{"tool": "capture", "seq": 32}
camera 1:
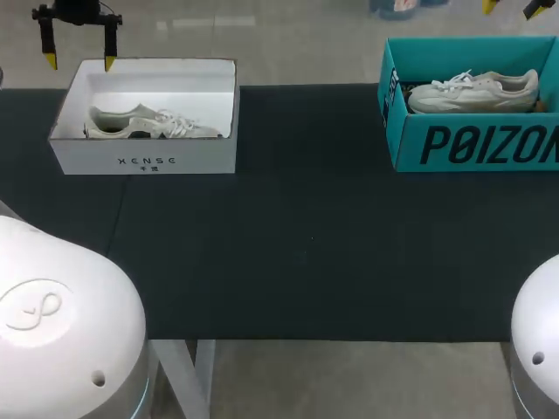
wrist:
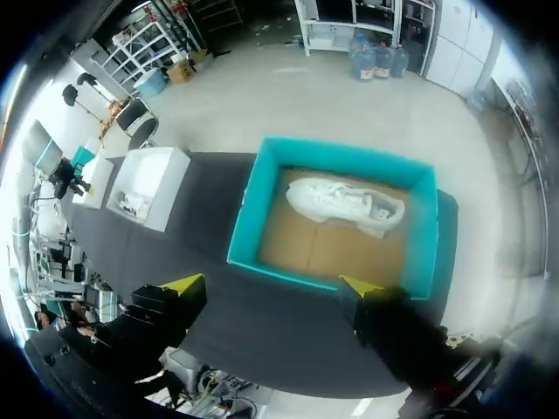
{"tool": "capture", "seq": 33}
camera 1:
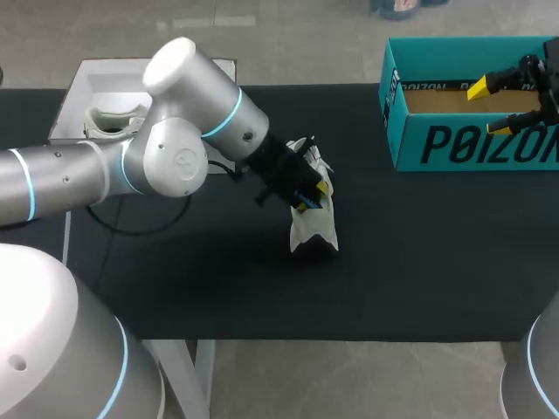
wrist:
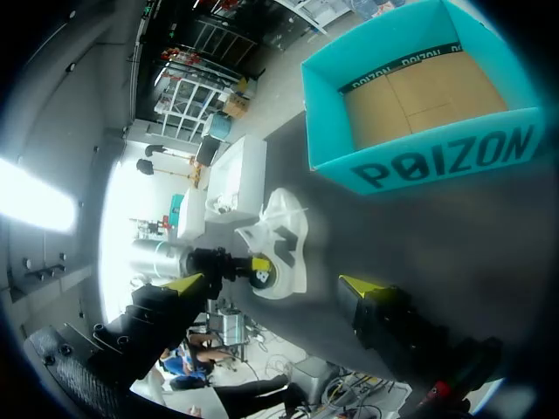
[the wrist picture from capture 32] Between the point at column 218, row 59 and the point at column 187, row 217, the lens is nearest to the point at column 187, row 217.
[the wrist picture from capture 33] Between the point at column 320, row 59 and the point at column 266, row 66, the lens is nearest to the point at column 320, row 59.
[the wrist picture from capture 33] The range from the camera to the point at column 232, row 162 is thirty-three inches.
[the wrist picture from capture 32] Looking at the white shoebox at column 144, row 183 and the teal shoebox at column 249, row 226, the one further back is the white shoebox.
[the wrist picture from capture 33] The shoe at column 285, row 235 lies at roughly eighteen inches from the camera.
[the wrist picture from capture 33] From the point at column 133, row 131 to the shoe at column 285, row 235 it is two hundred fifteen inches.
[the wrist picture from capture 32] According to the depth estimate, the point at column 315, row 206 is sixteen inches from the camera.
